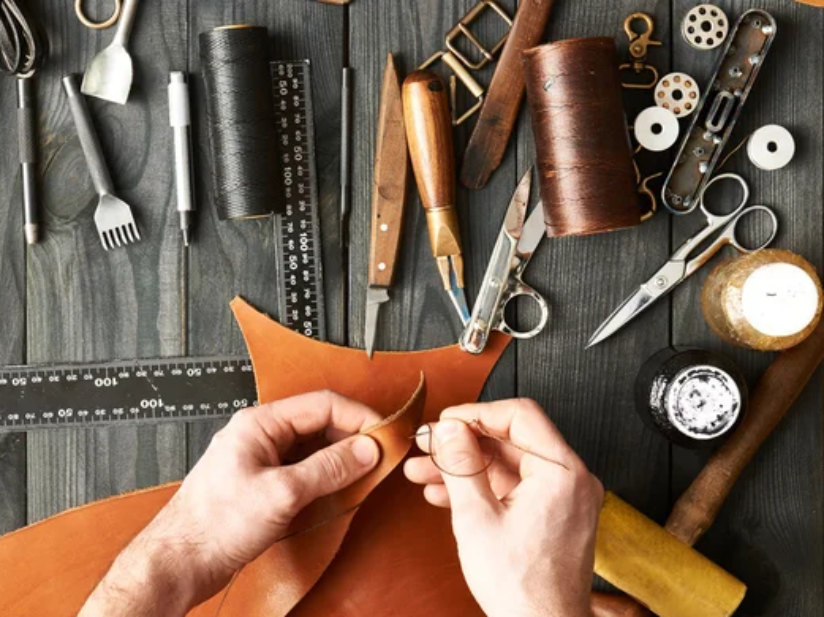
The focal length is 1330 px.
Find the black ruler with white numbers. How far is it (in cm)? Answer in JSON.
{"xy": [299, 203], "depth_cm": 78.2}
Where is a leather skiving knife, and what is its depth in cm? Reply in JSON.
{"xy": [388, 200], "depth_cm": 77.0}
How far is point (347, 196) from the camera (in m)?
0.78
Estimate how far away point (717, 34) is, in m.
0.77
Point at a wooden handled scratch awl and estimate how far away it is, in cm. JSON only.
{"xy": [437, 174], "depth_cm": 75.6}
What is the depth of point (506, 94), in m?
0.77
